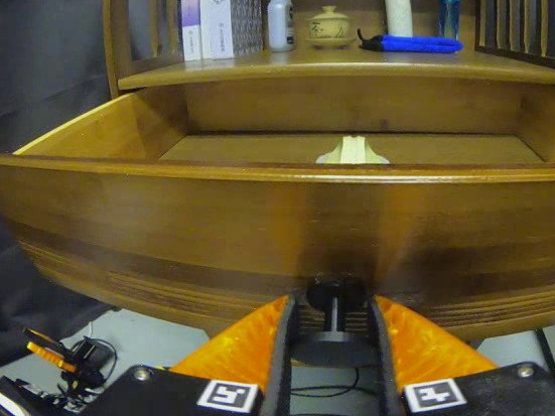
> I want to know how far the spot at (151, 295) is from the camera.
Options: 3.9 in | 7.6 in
7.6 in
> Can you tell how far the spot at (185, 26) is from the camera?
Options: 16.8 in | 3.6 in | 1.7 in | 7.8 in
16.8 in
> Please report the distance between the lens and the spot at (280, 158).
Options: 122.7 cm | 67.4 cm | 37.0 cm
37.0 cm
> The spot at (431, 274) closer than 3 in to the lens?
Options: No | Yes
No
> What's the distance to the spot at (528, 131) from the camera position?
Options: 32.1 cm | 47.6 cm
32.1 cm
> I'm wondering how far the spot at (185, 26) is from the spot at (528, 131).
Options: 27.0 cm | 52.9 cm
52.9 cm
